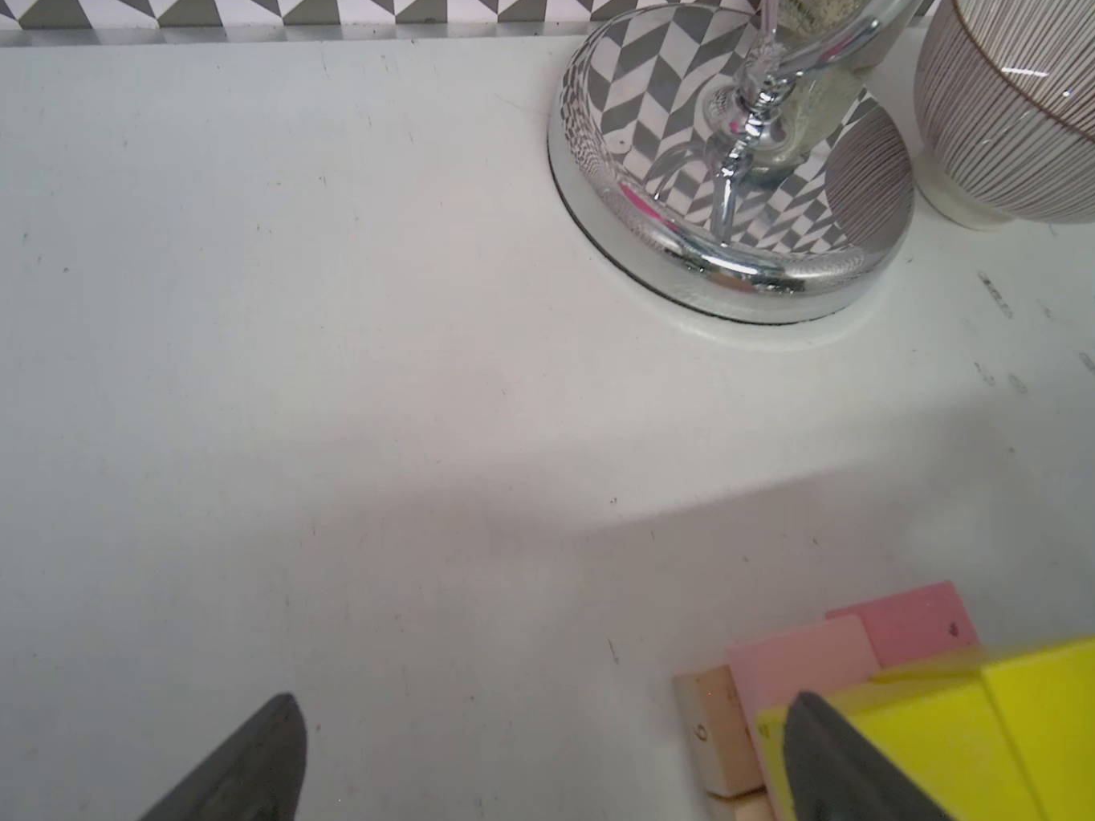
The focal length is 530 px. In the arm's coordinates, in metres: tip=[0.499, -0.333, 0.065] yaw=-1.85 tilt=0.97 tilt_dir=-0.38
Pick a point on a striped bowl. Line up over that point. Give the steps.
Striped bowl: pixel (1077, 103)
Where the gripper would land: (505, 730)
Error right in the image ~ 0.251 m
Error up in the image ~ 0.232 m
Image right, in the arm's axes = (cos(yaw), sin(yaw)) = (cos(-1.85), sin(-1.85)) = (-0.276, -0.961)
Image up, in the arm's axes = (-sin(yaw), cos(yaw)) = (0.961, -0.276)
Move = error right * image right + error up * image up = 0.251 * (-0.276, -0.961) + 0.232 * (0.961, -0.276) = (0.154, -0.305) m
Goal = tip + move = (0.499, -0.333) + (0.154, -0.305) = (0.653, -0.638) m
Length of the move = sqrt(0.154**2 + (-0.305)**2) = 0.342 m
Already lined up (within 0.02 m)? 0.342 >= 0.02, so no
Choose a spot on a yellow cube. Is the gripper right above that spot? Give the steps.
Yellow cube: pixel (927, 721)
Where the gripper would land: (505, 730)
Error right in the image ~ 0.067 m
Error up in the image ~ 0.001 m
Image right, in the arm's axes = (cos(yaw), sin(yaw)) = (cos(-1.85), sin(-1.85)) = (-0.276, -0.961)
Image up, in the arm's axes = (-sin(yaw), cos(yaw)) = (0.961, -0.276)
Move = error right * image right + error up * image up = 0.067 * (-0.276, -0.961) + 0.001 * (0.961, -0.276) = (-0.018, -0.065) m
Goal = tip + move = (0.499, -0.333) + (-0.018, -0.065) = (0.481, -0.398) m
Length of the move = sqrt((-0.018)**2 + (-0.065)**2) = 0.067 m
Lined up (within 0.02 m)? 0.067 >= 0.02, so no
